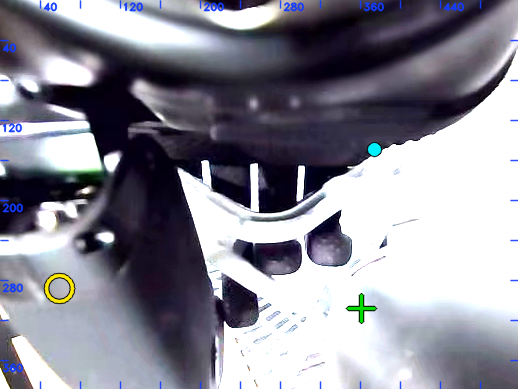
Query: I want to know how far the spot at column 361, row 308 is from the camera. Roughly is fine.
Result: about 12 centimetres
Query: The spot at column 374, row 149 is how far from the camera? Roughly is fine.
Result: about 7 centimetres
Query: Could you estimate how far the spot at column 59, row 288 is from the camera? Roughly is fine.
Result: about 5 centimetres
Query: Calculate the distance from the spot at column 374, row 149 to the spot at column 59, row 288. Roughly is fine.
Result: about 6 centimetres
